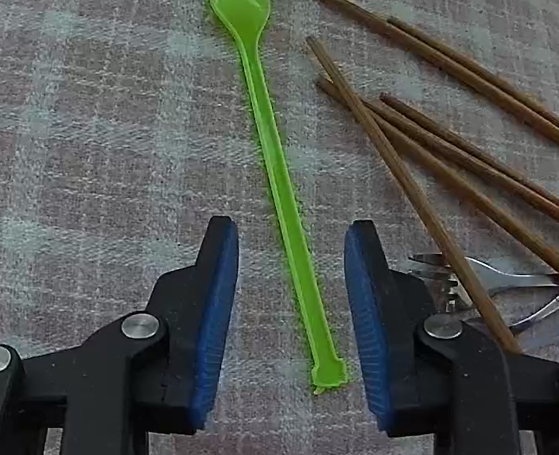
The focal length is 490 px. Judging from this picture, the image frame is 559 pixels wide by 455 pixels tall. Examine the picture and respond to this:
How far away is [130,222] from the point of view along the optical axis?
0.527ft

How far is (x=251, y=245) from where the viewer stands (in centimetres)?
17.3

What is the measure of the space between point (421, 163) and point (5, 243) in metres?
0.16

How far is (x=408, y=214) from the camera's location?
7.69 inches

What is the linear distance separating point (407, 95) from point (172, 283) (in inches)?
5.82

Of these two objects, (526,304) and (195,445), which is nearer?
(195,445)

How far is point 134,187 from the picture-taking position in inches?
6.39

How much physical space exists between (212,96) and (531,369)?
14.2 cm

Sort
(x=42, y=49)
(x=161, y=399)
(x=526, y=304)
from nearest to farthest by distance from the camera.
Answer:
(x=161, y=399)
(x=42, y=49)
(x=526, y=304)

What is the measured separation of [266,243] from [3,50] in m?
0.12

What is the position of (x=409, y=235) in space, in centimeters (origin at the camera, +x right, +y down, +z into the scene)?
(5.2, 0.5, 19.4)

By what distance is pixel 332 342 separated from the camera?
0.18 metres

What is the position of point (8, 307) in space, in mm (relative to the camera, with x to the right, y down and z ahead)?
(-88, 31, 144)

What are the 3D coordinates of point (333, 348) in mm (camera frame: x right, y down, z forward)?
(19, 43, 169)

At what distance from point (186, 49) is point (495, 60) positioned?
158 millimetres

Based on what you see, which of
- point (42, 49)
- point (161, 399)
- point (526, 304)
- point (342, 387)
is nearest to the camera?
point (161, 399)

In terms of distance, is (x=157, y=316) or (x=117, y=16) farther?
(x=117, y=16)

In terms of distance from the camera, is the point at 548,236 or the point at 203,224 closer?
the point at 203,224

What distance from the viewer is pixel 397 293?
0.288ft

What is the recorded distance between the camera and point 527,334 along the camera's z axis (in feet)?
0.69

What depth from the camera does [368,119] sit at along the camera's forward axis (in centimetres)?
18.8

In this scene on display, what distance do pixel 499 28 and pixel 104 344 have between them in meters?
0.25

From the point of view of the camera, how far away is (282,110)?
7.20 inches
